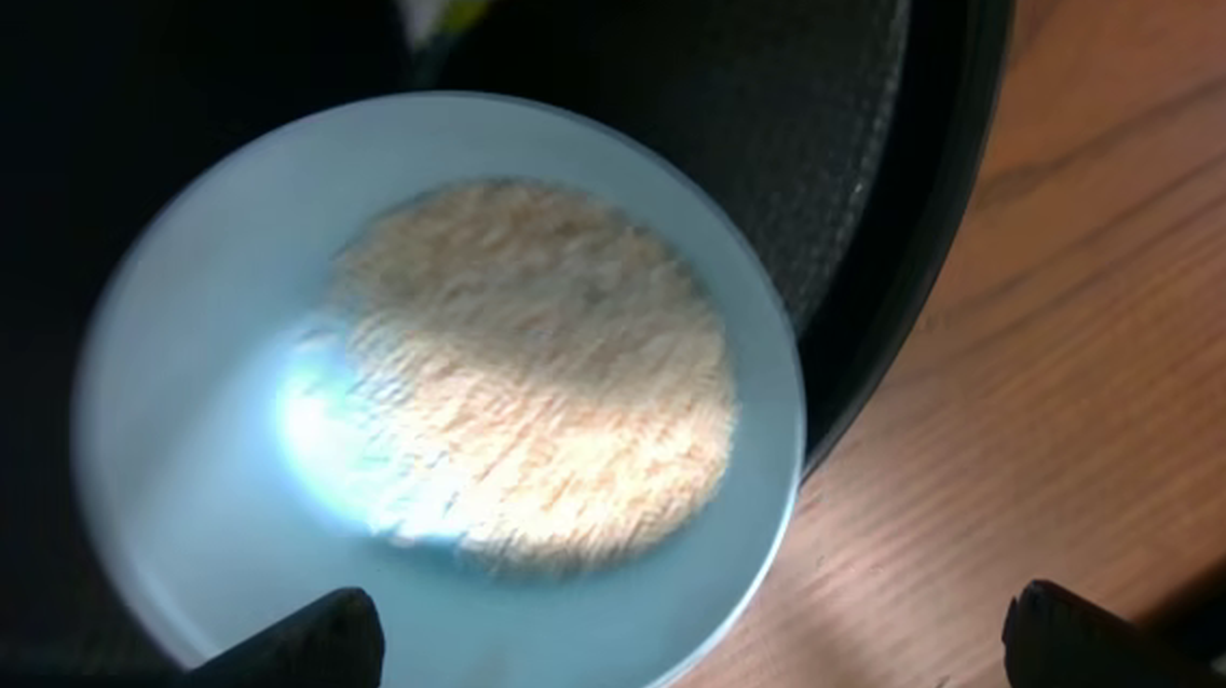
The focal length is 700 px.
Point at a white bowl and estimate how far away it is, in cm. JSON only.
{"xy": [432, 417], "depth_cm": 15.5}
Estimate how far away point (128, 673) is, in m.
0.165
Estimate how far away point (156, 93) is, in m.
0.142
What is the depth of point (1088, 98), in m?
0.181
